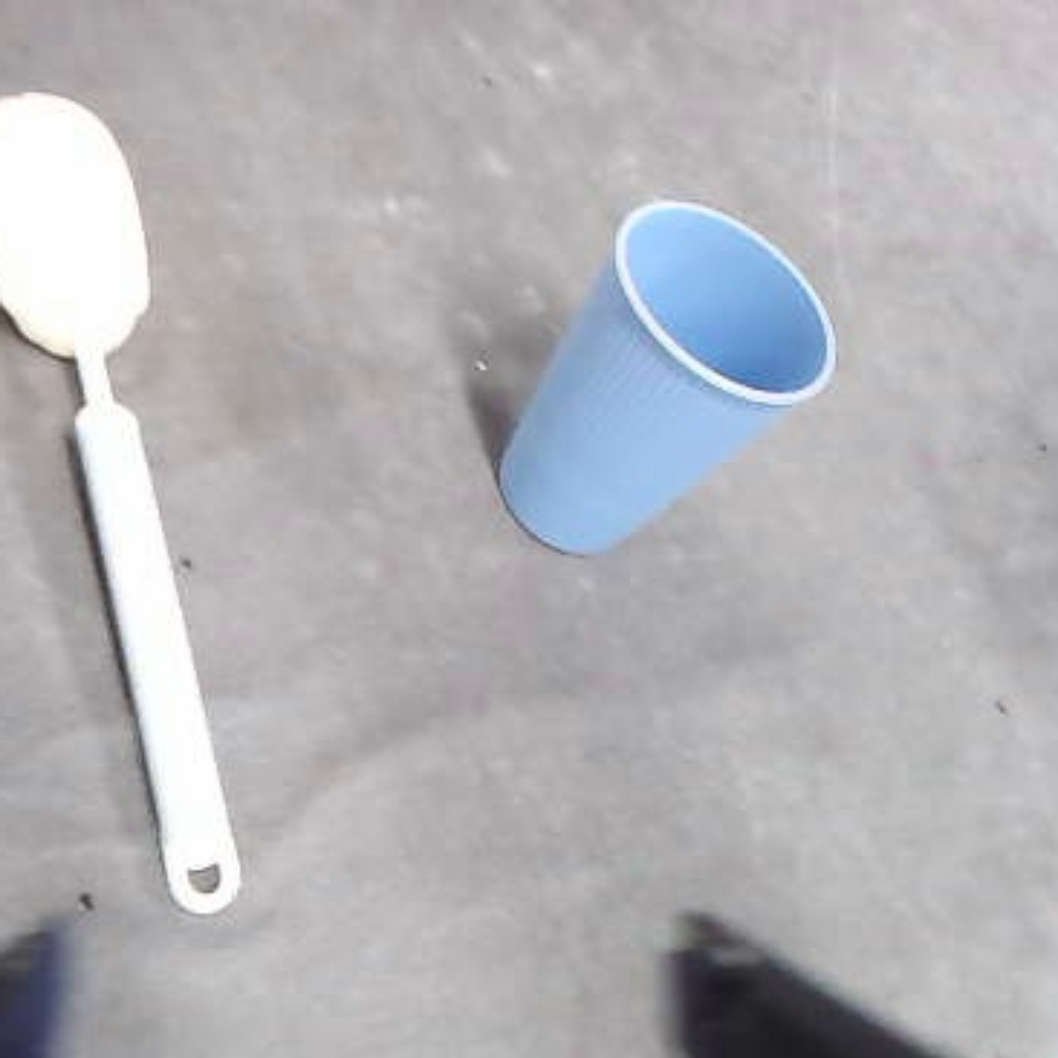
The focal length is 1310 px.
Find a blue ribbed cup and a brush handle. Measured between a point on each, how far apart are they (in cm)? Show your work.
Blue ribbed cup: pixel (651, 420), depth ~ 41.7 cm
Brush handle: pixel (143, 594), depth ~ 38.8 cm
Difference across the image ~ 16.7 cm
Depth difference = 41.7 - 38.8 = 2.9 cm
Straight-line distance = sqrt(difference across the image**2 + depth difference**2) = sqrt(16.7**2 + 2.9**2) = 16.9 cm
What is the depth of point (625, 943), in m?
0.42
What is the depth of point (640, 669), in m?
0.48
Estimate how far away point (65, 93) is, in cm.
51.6
